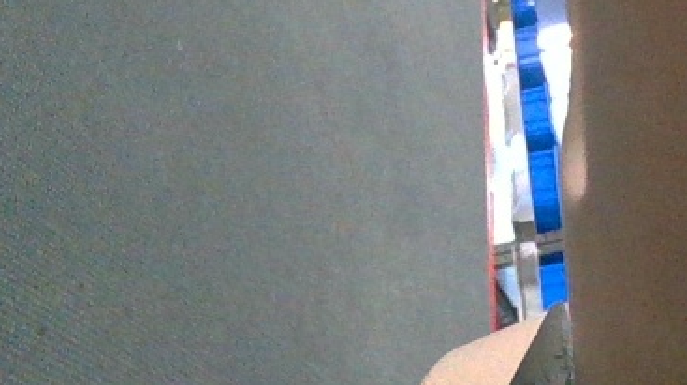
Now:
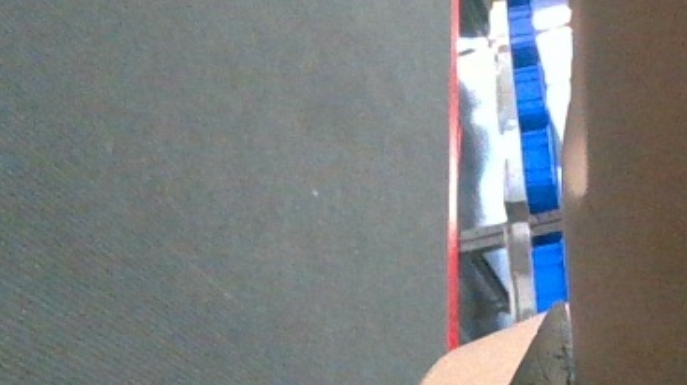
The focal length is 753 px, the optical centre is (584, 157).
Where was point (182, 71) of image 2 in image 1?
[298, 195]
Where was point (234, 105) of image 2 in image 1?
[331, 213]
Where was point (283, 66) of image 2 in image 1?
[360, 167]
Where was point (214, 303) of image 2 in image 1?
[328, 384]
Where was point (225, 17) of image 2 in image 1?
[321, 137]
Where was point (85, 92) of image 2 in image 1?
[243, 231]
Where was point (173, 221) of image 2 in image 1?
[300, 322]
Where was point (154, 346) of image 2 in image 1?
out of view
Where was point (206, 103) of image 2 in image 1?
[314, 217]
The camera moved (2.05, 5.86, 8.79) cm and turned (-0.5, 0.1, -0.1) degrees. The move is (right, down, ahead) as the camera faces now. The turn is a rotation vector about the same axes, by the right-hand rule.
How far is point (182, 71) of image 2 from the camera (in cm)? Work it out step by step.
Same point in image 1: (298, 195)
Lens distortion: small
Corrected for the turn = (298, 195) rotated by (0.5, -0.1, 0.1) degrees = (297, 188)
Disparity in y = 188 − 71 = 117 px
Pixels from centre = 188 − 157 = 31 px
Depth = (focal length × move down − pixels from centre × move ahead) ÷ disparity = (753 × 5.86 − 31 × 8.79) ÷ 117 = (4412.58 − 272.49) ÷ 117 = 4140.09 ÷ 117 = 35.4 cm
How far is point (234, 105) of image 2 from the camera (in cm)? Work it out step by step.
Same point in image 1: (331, 213)
Lens distortion: small
Corrected for the turn = (331, 213) rotated by (0.5, -0.1, 0.1) degrees = (330, 206)
Disparity in y = 206 − 105 = 101 px
Pixels from centre = 206 − 157 = 49 px
Depth = (focal length × move down − pixels from centre × move ahead) ÷ disparity = (753 × 5.86 − 49 × 8.79) ÷ 101 = (4412.58 − 430.71) ÷ 101 = 3981.87 ÷ 101 = 39.4 cm
